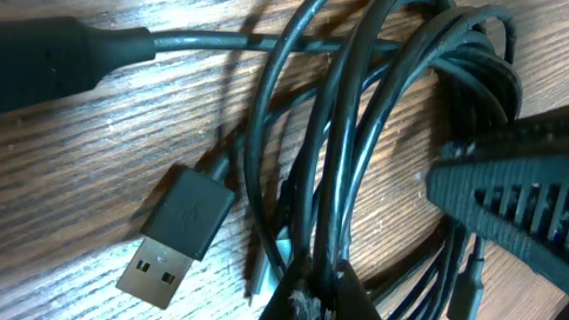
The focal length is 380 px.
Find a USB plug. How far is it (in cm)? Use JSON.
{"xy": [181, 226], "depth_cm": 9.1}
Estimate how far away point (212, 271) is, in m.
0.109
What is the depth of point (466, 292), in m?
0.187
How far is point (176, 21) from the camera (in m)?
0.084
